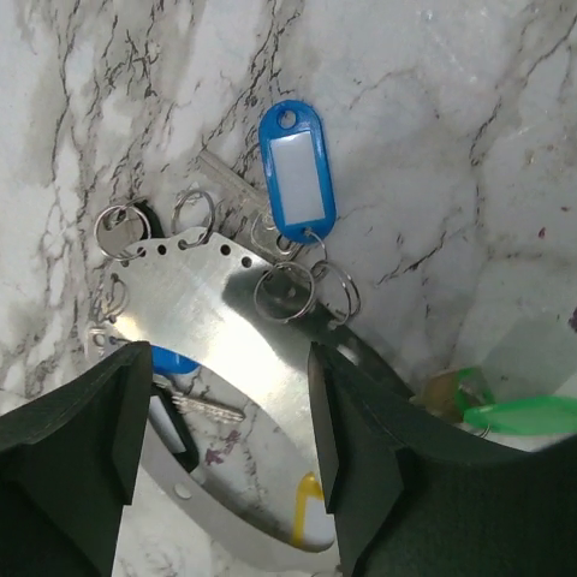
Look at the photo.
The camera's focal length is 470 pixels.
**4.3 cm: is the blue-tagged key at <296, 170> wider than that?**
No.

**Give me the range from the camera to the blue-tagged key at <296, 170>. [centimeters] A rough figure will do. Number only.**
16

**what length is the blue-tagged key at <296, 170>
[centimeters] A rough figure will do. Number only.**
5

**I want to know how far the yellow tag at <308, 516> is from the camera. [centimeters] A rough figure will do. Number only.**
20

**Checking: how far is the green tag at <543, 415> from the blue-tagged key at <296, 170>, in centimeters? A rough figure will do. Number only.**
11

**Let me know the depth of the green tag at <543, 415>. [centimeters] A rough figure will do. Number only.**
14

